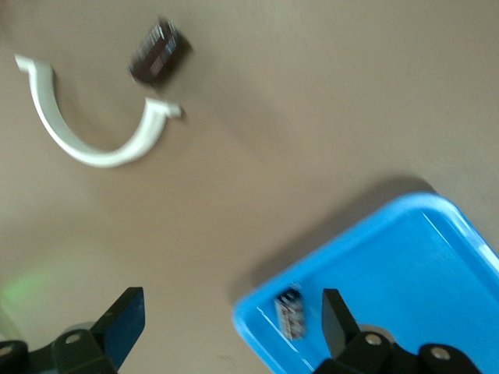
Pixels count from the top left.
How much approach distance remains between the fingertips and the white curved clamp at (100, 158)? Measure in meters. Still 0.186m.
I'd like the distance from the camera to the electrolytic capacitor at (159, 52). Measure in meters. Roughly 0.294m from the viewpoint.
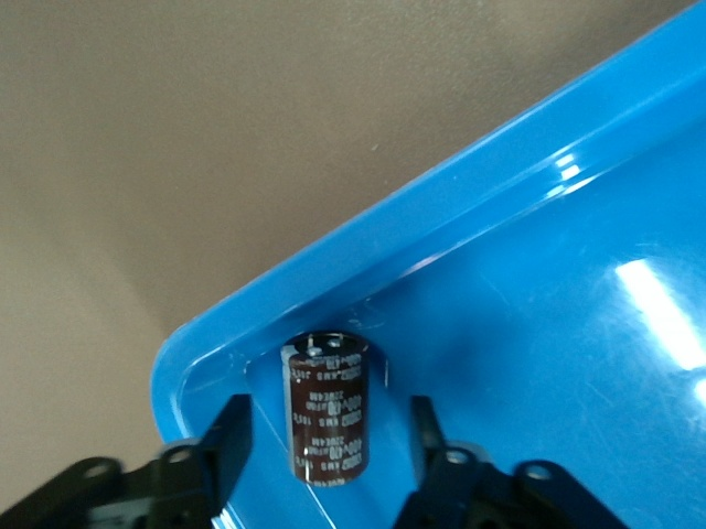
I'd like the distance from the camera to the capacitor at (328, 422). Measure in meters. Roughly 0.139m from the viewpoint.
